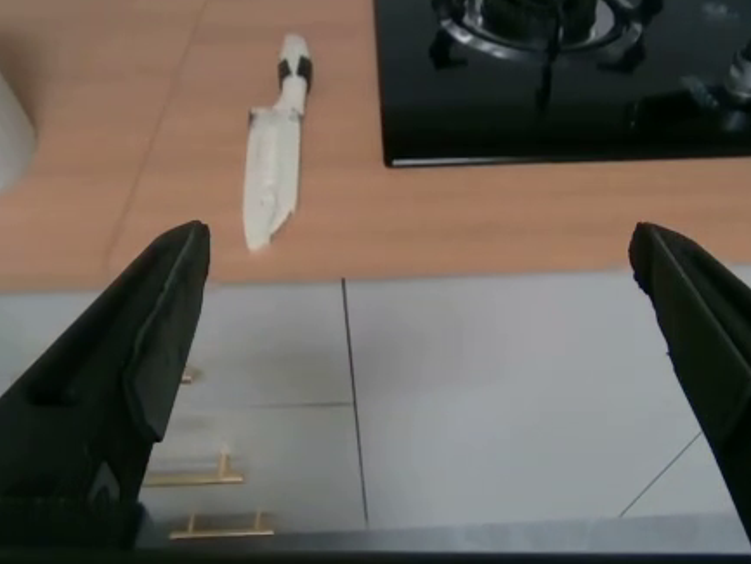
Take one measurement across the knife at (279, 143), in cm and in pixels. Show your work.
Physical span ≈ 4.3 cm
Edge pixels: (248, 140), (298, 146)
Apparent span = sqrt((298 - 248)^2 + (146 - 140)^2) = 50 px
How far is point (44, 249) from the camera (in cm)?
41.8
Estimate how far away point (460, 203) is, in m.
0.452
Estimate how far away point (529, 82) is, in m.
0.555
